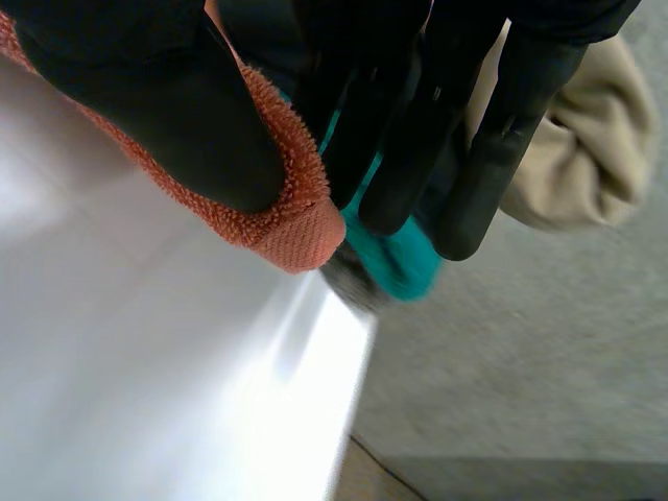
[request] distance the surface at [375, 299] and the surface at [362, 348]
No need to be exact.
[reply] Close to 0.03 meters.
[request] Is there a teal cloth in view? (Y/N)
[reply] Y
